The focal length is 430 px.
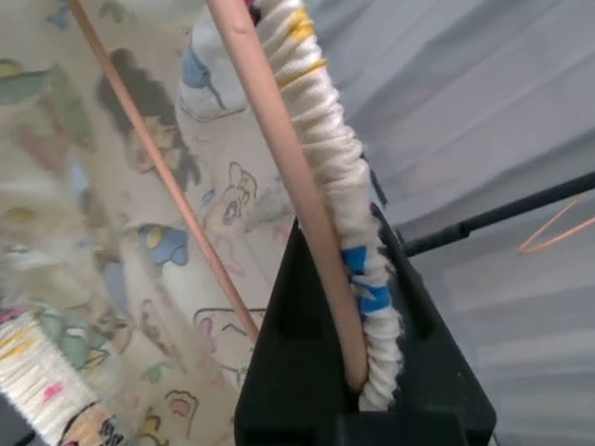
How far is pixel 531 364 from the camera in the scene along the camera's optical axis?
1360 mm

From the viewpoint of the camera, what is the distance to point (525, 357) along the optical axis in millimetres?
1374

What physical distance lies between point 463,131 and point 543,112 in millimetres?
249

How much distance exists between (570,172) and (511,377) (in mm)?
712

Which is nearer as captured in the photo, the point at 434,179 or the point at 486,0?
the point at 486,0

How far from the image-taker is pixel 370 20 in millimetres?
1502

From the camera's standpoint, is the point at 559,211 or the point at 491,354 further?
the point at 491,354

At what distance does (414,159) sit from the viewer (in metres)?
1.541

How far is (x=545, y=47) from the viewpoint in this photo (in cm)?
113.2

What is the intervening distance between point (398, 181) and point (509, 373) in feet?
2.464

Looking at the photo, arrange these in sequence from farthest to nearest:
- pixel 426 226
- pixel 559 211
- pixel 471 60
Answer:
pixel 426 226 → pixel 471 60 → pixel 559 211

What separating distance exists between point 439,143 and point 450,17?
0.387 m

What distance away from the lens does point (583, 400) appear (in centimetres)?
126.3

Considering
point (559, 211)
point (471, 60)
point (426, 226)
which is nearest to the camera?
point (559, 211)

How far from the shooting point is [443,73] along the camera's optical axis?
4.478 feet

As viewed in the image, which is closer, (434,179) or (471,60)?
(471,60)

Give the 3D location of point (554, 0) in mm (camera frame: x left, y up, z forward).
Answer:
(-651, 564, 1079)

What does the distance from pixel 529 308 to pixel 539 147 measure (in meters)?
0.492

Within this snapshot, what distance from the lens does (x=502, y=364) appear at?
144.4 cm

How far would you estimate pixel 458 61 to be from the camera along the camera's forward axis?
132.0 cm

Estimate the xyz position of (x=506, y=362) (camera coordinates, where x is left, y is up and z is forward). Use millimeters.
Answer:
(-694, -465, 1434)

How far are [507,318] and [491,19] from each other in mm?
914

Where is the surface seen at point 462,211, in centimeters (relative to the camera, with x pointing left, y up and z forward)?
(-53.0, 3.8, 139.0)
